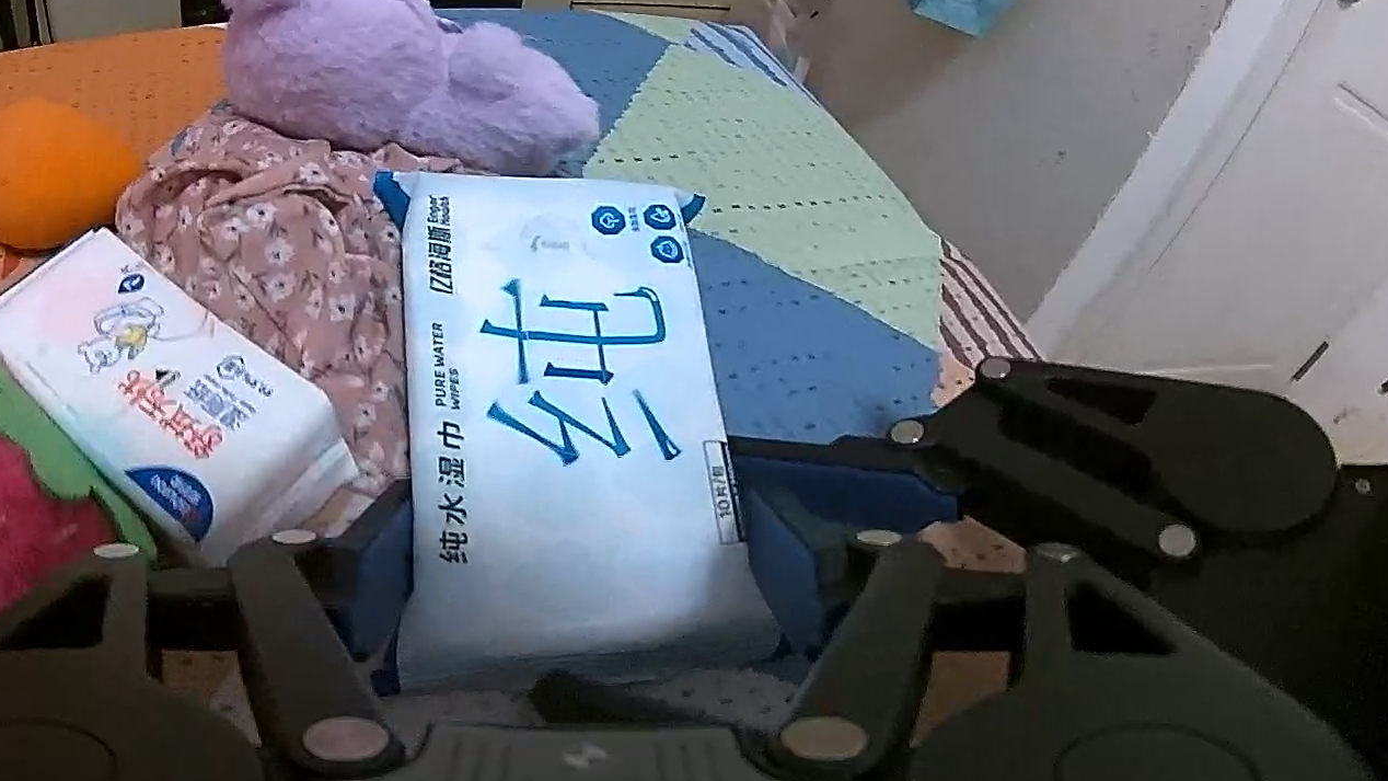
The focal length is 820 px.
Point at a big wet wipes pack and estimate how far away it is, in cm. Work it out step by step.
Position in the image: (558, 402)
Endpoints: (409, 429), (720, 402)
Apparent size = √((720 - 409)² + (429 - 402)²) = 312 px
True size ≈ 6.2 cm
Depth = focal length × true size / apparent size = 820 × 6.2 / 312 = 16.3 cm
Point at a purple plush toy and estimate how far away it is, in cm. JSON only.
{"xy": [374, 64], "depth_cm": 18.0}
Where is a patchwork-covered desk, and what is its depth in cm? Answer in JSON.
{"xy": [744, 149], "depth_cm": 28.3}
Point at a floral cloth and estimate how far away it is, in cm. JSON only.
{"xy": [265, 248], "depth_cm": 16.0}
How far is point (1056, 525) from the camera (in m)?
0.123
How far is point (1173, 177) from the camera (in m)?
0.645
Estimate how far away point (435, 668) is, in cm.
13.0
